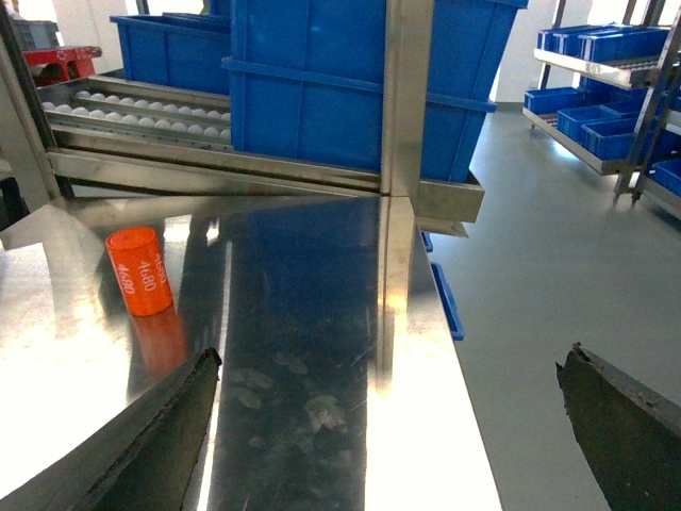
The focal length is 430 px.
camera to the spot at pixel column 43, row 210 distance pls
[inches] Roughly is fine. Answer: 27 inches.
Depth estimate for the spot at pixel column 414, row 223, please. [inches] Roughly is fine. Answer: 26 inches.
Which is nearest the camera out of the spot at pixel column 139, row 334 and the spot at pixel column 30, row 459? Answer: The spot at pixel column 30, row 459.
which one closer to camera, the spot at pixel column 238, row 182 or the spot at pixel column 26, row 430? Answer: The spot at pixel column 26, row 430.
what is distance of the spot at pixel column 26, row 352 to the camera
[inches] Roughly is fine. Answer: 16 inches.
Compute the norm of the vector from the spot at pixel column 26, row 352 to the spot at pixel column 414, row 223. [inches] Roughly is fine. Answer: 20 inches.
